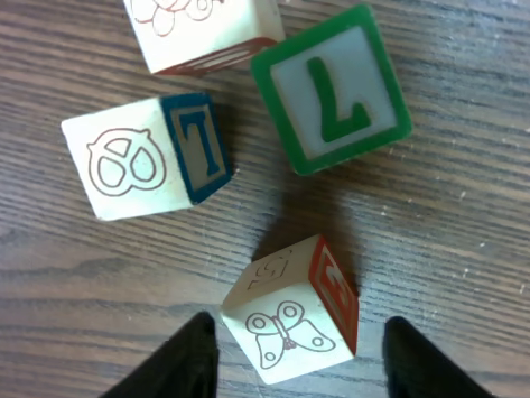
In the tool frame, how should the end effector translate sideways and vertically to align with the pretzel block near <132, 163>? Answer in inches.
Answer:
1.8 in to the left and 1.6 in up
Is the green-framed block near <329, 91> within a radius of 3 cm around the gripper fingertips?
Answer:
No
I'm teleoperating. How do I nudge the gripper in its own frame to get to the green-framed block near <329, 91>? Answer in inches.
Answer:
0.2 in to the right, 2.3 in up and 0.4 in forward
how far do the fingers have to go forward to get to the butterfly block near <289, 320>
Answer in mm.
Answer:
6 mm
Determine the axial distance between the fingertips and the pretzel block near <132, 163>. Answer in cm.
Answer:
1.7 cm
